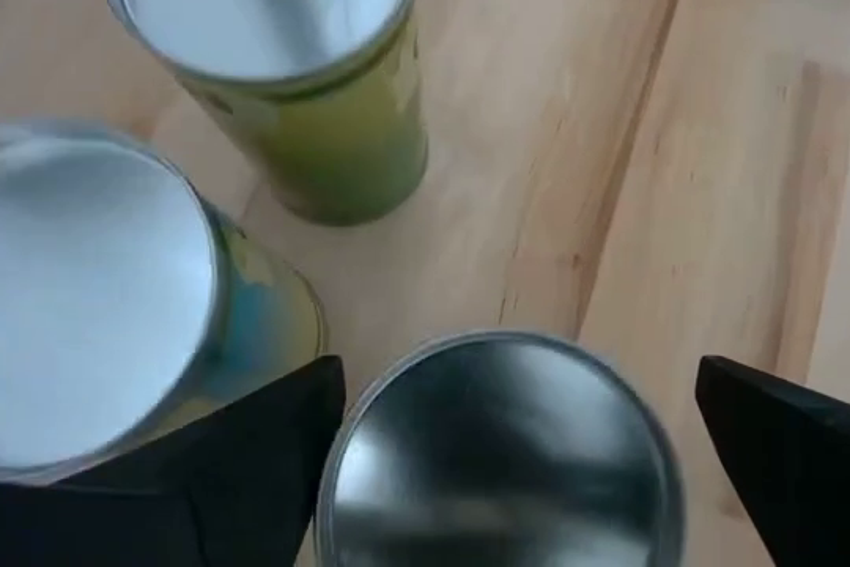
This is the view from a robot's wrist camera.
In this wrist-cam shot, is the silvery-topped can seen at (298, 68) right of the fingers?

no

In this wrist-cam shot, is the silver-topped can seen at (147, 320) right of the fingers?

no

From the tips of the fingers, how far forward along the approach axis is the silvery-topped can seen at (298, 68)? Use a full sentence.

The forward offset of the silvery-topped can seen at (298, 68) from the gripper's fingertips along the gripper's pointing direction is 0.020 m.

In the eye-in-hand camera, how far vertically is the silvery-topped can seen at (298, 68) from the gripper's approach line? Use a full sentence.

Relative to where the jaws point in the wrist view, the silvery-topped can seen at (298, 68) is 0.061 m up.

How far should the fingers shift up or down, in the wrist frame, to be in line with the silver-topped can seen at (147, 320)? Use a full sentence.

In the tool frame, the up-or-down offset from the tool line to the silver-topped can seen at (147, 320) is 0.016 m up.

